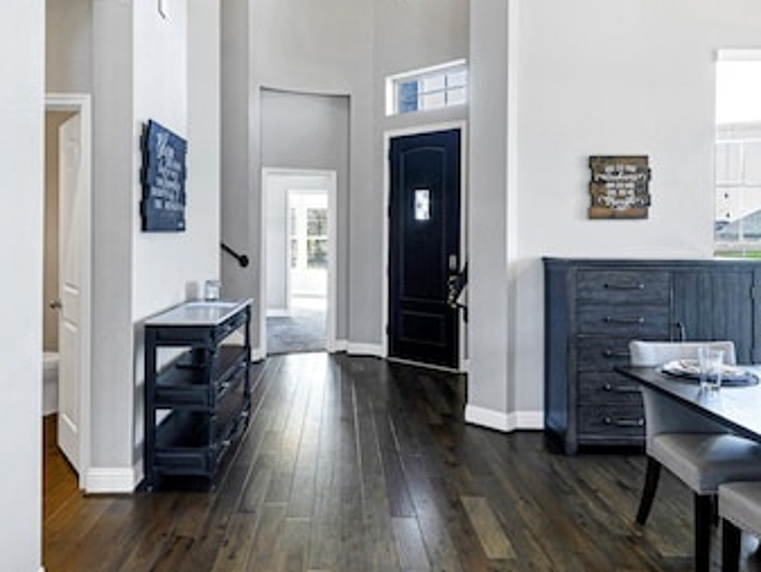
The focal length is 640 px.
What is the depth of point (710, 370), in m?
2.602
